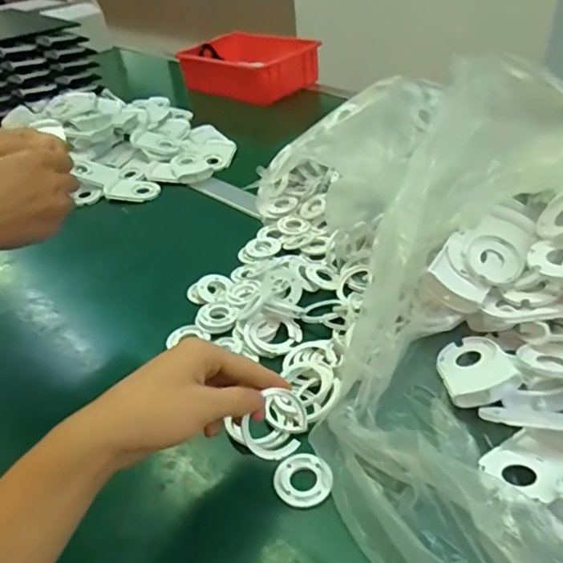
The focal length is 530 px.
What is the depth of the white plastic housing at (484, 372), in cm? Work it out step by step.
Edges: (444, 386), (508, 355)
True span ≈ 6.3 cm
Span in pixels = √((508 - 444)² + (386 - 355)²) = 71 px
Depth = focal length × true span / span in pixels = 530 × 6.3 / 71 = 47.0 cm
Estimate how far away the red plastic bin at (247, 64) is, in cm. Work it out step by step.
Edges: (175, 56), (318, 70)
True span ≈ 34.7 cm
Span in pixels = √((318 - 175)² + (70 - 56)²) = 144 px
Depth = focal length × true span / span in pixels = 530 × 34.7 / 144 = 127.7 cm
